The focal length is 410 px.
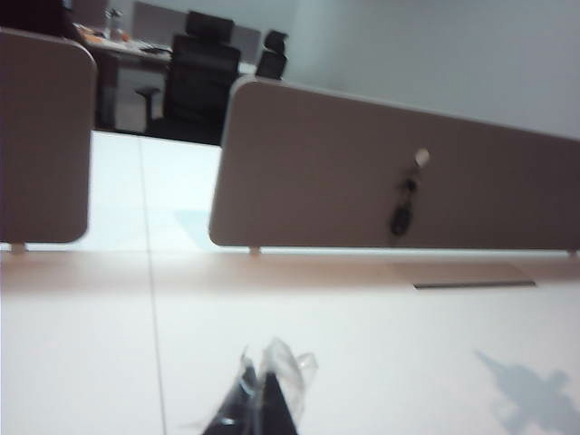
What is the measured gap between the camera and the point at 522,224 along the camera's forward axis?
1070 millimetres

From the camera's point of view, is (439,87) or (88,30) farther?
(88,30)

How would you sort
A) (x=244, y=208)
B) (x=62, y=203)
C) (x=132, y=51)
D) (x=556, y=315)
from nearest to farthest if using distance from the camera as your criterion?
1. (x=62, y=203)
2. (x=244, y=208)
3. (x=556, y=315)
4. (x=132, y=51)

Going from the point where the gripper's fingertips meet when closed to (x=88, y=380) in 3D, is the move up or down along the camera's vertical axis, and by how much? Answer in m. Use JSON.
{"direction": "down", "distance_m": 0.154}

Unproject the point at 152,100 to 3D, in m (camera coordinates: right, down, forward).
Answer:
(-0.952, -0.779, 2.712)

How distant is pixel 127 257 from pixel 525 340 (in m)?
0.747

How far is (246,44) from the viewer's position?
4.140 m

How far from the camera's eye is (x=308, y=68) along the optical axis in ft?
13.161

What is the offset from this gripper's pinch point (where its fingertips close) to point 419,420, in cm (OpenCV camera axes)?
(16.9, 22.9, 45.0)

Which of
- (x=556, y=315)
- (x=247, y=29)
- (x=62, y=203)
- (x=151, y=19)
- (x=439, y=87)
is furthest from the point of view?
(x=247, y=29)

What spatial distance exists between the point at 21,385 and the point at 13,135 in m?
0.338

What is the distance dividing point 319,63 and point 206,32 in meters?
1.318

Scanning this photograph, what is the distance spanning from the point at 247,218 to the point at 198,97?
93.22 inches

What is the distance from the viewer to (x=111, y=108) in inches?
140.41

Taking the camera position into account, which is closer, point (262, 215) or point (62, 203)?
point (62, 203)

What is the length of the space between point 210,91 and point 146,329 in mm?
2570

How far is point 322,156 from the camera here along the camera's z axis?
2.528 feet

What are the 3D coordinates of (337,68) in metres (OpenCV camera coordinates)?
(0.336, -1.267, 3.476)

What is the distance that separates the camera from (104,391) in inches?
18.94

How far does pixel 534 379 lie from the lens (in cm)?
67.7

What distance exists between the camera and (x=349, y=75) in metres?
3.289

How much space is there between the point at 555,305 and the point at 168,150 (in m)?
1.121

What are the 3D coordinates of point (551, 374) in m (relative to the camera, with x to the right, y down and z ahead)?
(0.429, 0.264, 0.698)

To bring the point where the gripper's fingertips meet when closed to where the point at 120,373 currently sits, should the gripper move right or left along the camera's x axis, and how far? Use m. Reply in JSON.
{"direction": "left", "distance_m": 0.209}

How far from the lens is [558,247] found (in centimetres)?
117.9

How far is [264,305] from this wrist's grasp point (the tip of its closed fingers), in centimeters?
61.0

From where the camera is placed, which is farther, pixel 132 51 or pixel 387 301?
pixel 132 51
